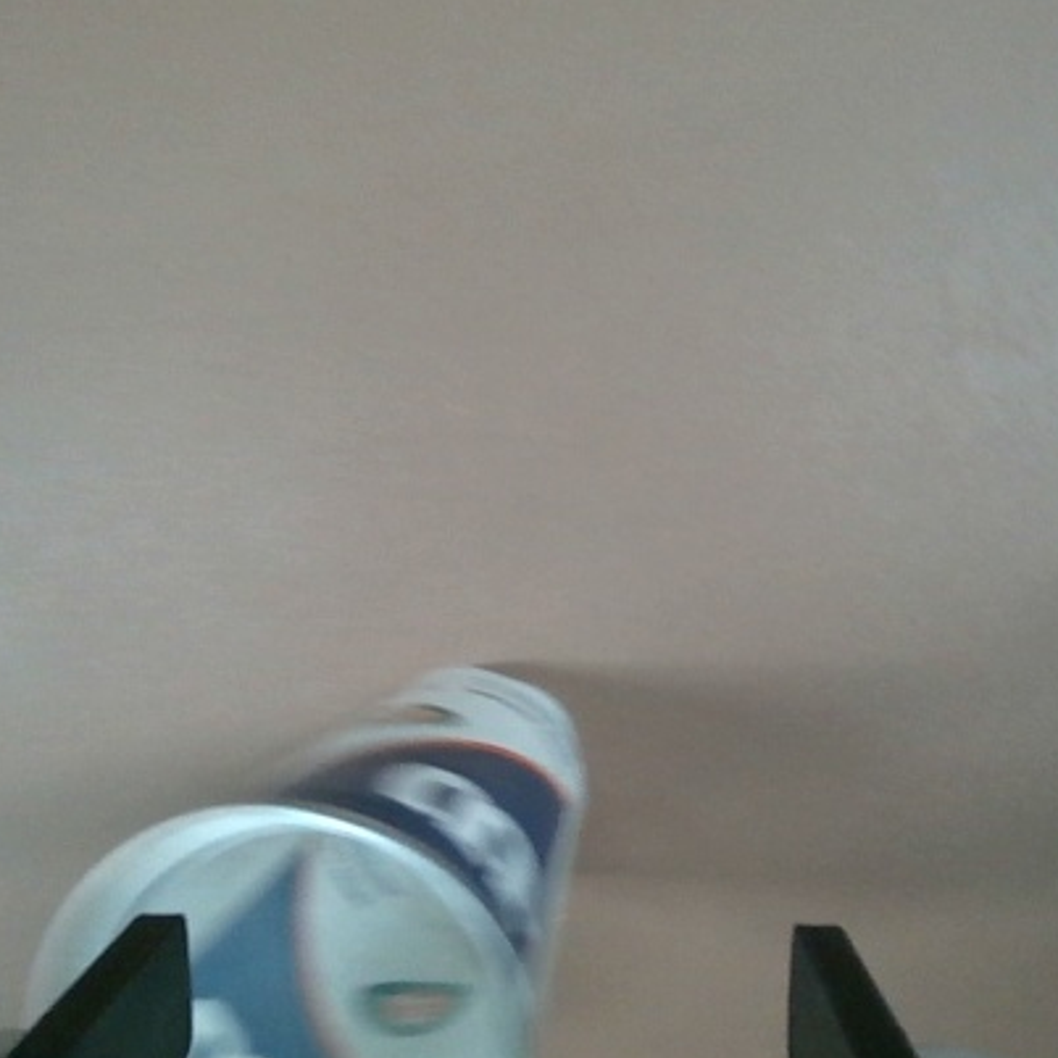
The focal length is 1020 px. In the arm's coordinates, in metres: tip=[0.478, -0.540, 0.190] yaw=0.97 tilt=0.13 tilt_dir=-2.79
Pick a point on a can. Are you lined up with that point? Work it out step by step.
Can: at (369, 911)
Where the gripper would land: (496, 970)
Offset right in the image ≈ -0.026 m
Offset up in the image ≈ 0.004 m
Image right, in the arm's axes = (cos(yaw), sin(yaw)) = (cos(0.97), sin(0.97)) = (0.565, 0.825)
Image up, in the arm's axes = (-sin(yaw), cos(yaw)) = (-0.825, 0.565)
Move = offset right · image right + offset up · image up = -0.026 · (0.565, 0.825) + 0.004 · (-0.825, 0.565) = (-0.018, -0.019) m
Goal = tip + move = (0.478, -0.540) + (-0.018, -0.019) = (0.460, -0.559) m
Length of the move = √((-0.018)² + (-0.019)²) = 0.026 m
Lined up (within 0.02 m)? 0.026 ≥ 0.02, so no
